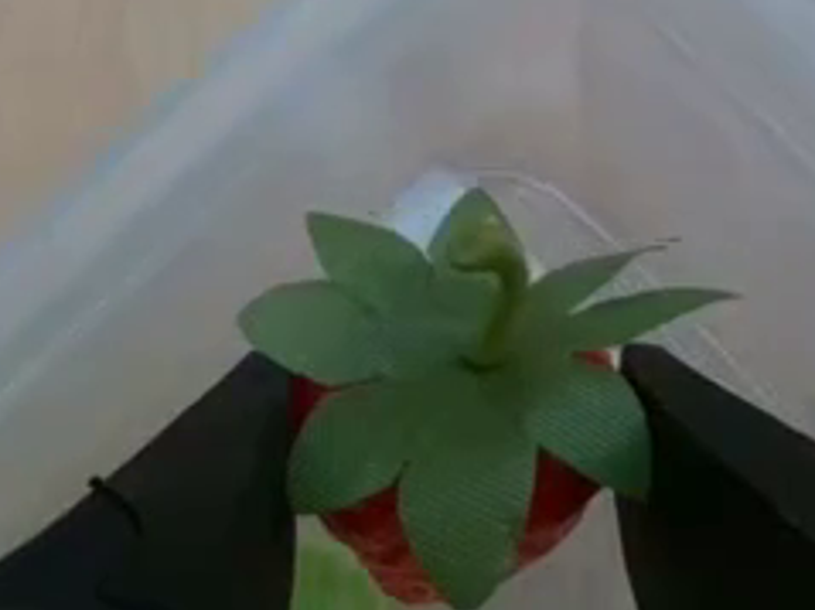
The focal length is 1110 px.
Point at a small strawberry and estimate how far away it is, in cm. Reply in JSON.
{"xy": [465, 407], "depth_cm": 9.2}
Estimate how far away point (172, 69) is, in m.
0.164
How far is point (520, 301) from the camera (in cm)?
9.8
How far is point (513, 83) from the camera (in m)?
0.164
